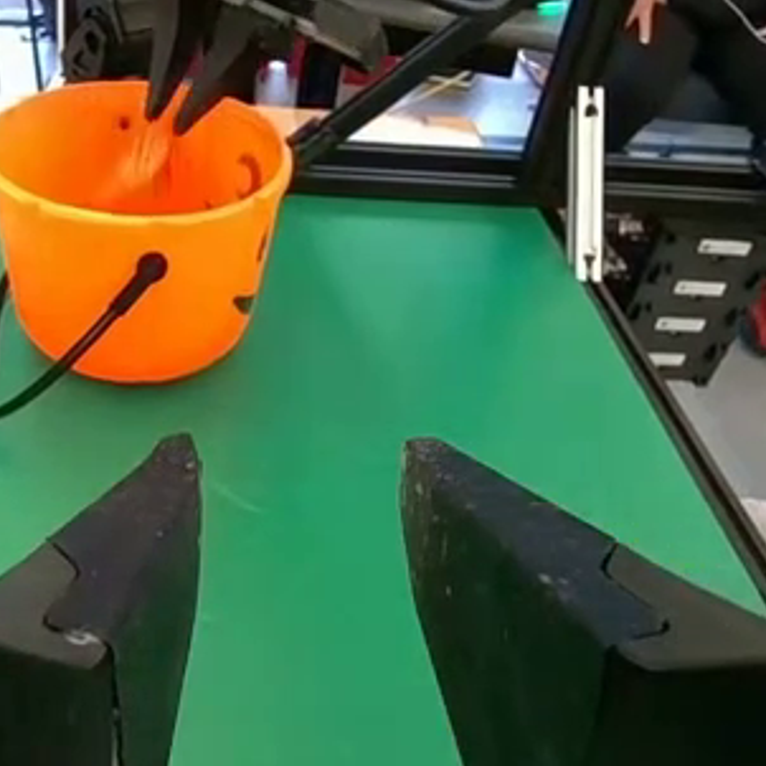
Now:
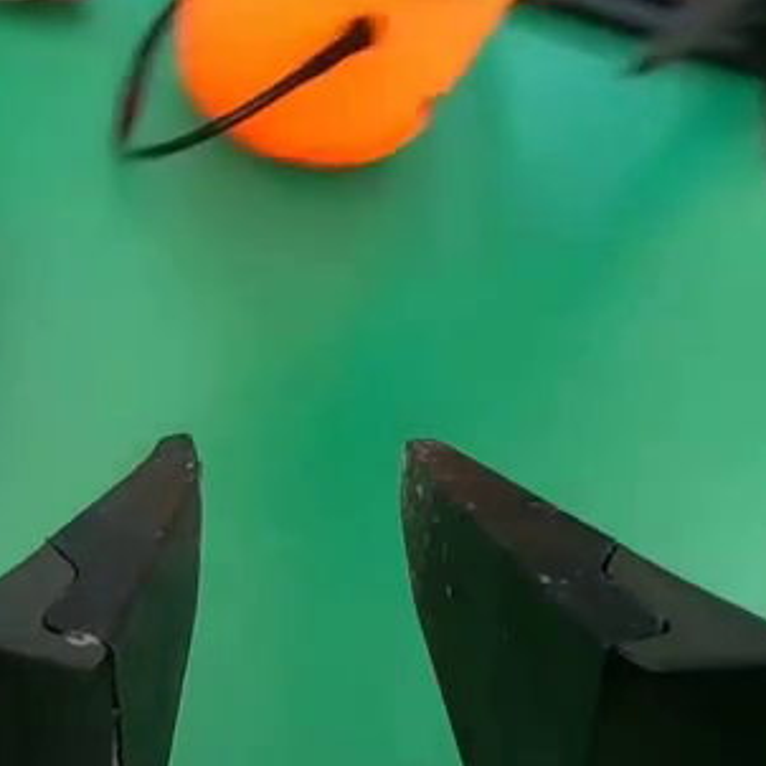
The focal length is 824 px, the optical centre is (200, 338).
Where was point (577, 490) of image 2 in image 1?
hidden
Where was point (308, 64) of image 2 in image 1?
[113, 305]
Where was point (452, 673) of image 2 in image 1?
on the gripper
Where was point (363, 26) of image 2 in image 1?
[156, 260]
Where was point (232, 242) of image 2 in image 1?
[97, 471]
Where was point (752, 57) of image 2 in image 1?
[525, 188]
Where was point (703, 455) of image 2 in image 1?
hidden
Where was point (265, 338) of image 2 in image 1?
hidden
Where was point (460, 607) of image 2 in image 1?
on the gripper
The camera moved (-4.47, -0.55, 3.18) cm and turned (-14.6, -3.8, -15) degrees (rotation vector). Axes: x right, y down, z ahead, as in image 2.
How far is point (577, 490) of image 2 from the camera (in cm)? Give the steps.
In image 1: hidden, so can't triangulate
Depth: about 38.0 cm
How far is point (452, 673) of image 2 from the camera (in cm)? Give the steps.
In image 1: it moves with the camera, so can't triangulate
Depth: about 8.6 cm
